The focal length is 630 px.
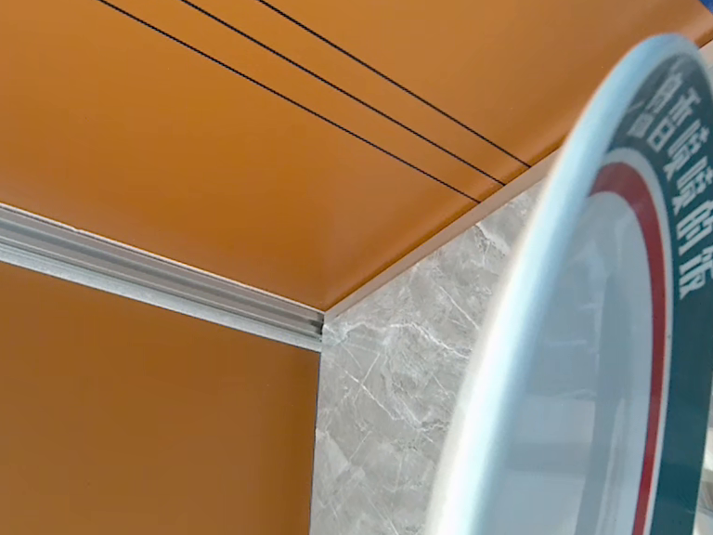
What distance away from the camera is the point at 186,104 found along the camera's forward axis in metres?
0.58

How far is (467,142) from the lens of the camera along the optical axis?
59.9 cm

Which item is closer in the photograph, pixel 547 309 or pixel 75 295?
pixel 547 309

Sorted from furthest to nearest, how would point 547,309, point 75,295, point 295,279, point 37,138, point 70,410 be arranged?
point 295,279, point 75,295, point 70,410, point 37,138, point 547,309

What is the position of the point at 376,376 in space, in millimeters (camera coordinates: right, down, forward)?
(25, 117, 710)

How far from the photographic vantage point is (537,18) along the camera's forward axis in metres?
0.48

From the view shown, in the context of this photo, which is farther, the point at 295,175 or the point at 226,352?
the point at 226,352

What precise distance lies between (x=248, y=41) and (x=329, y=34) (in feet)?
0.21

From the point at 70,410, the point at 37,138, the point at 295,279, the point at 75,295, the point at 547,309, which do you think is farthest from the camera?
the point at 295,279

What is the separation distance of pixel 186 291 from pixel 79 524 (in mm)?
280

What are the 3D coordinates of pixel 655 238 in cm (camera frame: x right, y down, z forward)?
(6.4, -0.6, 12.9)

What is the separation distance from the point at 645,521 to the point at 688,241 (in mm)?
72

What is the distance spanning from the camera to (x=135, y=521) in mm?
698

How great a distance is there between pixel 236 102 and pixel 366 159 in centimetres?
13.4

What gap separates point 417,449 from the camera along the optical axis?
61.0 cm

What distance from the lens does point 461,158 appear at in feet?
2.02

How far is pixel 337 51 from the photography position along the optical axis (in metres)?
0.52

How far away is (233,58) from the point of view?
531 mm

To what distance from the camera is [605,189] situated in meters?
0.11

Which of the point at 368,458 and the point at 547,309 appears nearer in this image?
the point at 547,309

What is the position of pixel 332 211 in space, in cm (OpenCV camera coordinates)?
(-2.4, -5.8, 70.3)

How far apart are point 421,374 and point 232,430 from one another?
0.29m

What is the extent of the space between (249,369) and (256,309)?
7.6cm
